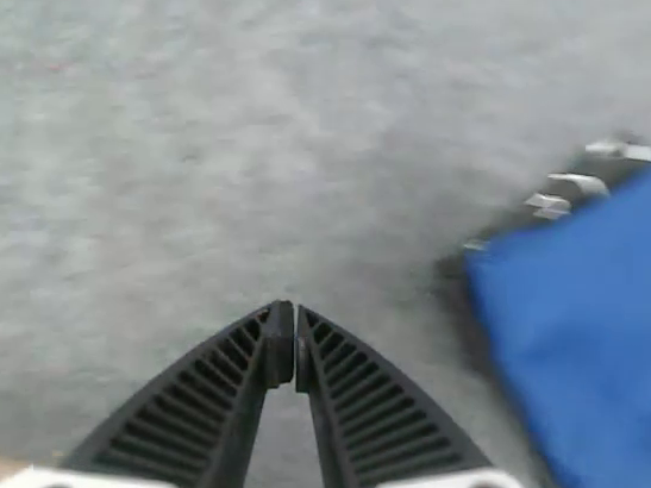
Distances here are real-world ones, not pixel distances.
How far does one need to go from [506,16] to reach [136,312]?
10.26 inches

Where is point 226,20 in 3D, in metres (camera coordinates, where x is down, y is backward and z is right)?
(-0.105, -0.251, -0.047)

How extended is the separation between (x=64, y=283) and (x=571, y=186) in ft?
0.842

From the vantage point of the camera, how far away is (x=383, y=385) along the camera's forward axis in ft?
0.346

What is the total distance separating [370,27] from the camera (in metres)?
0.278

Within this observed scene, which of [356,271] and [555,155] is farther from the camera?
[555,155]

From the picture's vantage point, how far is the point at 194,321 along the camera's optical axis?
0.782ft

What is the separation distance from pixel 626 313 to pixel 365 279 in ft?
0.453

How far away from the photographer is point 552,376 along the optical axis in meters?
0.259

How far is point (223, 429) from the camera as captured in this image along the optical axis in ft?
0.305

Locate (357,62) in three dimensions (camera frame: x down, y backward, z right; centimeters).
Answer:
(-9.4, -27.4, 1.7)

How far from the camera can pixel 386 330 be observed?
10.60 inches

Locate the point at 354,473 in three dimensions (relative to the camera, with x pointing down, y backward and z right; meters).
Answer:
(0.035, -0.082, 0.004)

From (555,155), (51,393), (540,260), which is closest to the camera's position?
(51,393)

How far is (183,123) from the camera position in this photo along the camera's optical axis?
24.2 centimetres

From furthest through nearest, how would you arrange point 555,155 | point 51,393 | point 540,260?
point 555,155 > point 540,260 > point 51,393

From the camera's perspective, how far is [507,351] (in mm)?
256

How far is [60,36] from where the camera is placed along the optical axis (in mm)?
226

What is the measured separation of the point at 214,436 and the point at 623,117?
34.1 centimetres

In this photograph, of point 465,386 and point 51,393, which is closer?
point 51,393

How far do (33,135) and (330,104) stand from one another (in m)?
0.133

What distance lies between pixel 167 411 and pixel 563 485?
236 millimetres
